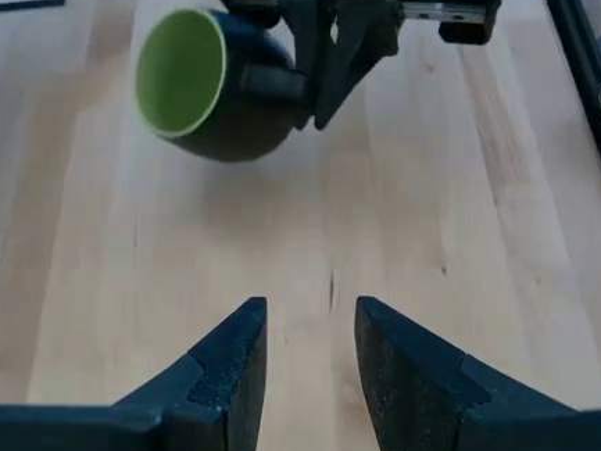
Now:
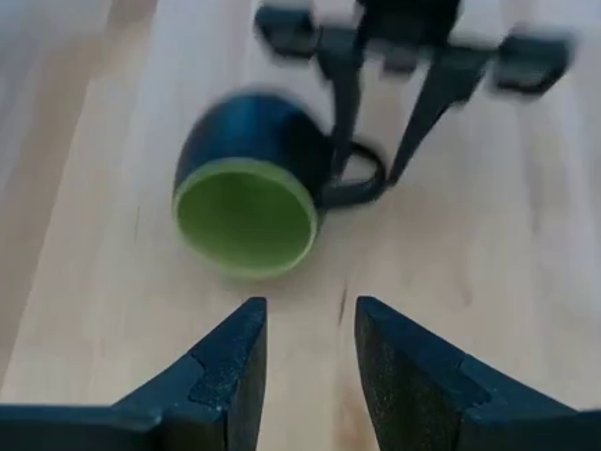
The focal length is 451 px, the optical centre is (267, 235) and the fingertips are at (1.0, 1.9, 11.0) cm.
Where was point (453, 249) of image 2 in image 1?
[425, 224]
